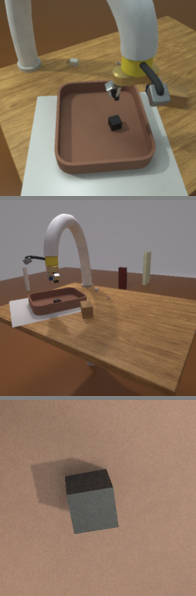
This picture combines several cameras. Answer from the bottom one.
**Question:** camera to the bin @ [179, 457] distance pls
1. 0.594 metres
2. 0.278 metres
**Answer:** 2.

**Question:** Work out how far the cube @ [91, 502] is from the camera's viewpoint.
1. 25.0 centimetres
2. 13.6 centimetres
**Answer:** 1.

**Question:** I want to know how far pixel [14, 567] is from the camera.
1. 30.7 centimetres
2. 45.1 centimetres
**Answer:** 1.

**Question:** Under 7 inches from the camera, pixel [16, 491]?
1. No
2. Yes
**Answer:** 1.

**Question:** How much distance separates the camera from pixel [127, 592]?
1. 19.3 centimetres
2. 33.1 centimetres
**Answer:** 2.

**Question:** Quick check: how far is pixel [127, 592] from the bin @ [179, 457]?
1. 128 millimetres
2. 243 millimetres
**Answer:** 1.

